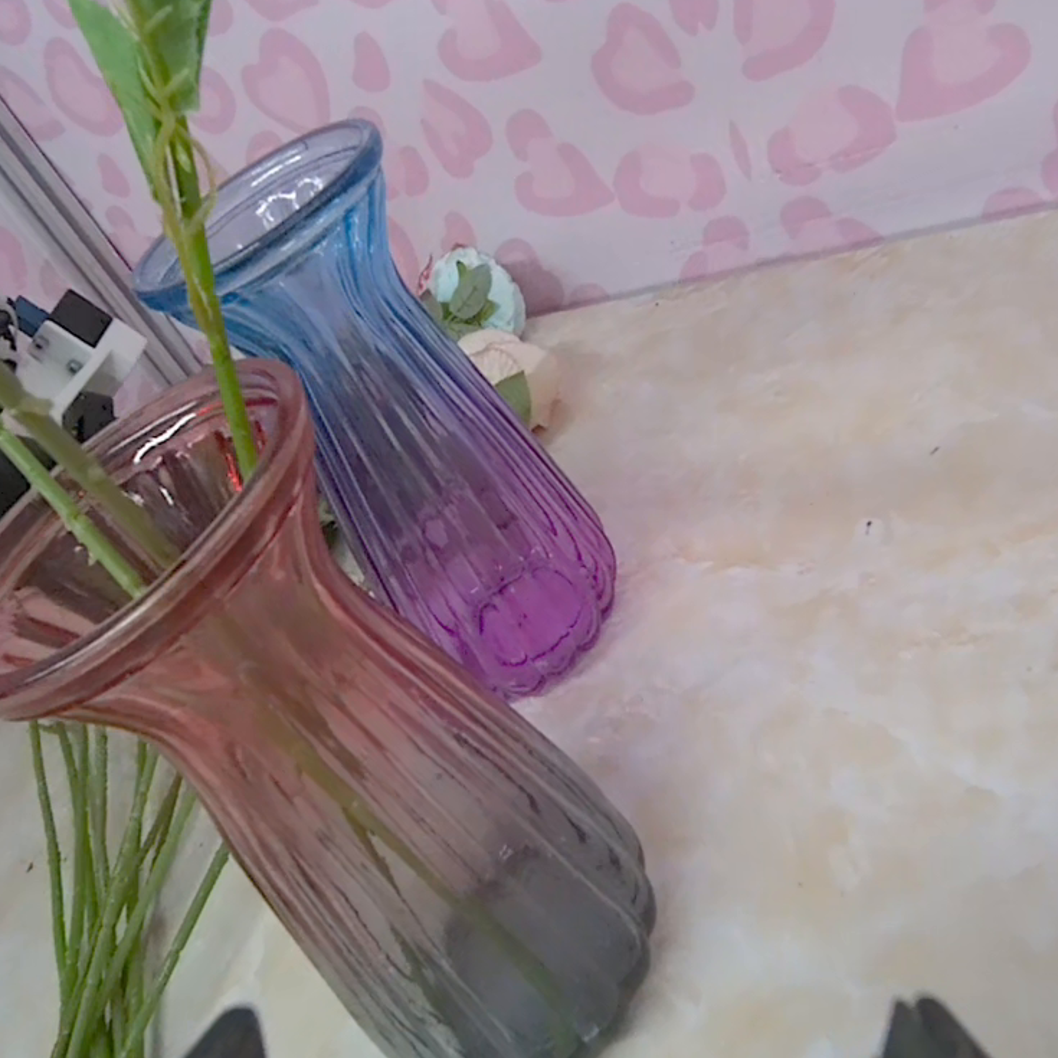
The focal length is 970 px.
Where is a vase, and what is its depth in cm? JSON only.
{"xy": [478, 534], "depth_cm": 40.1}
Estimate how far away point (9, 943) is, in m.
0.478
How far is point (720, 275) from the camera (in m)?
0.639
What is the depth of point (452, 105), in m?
0.650
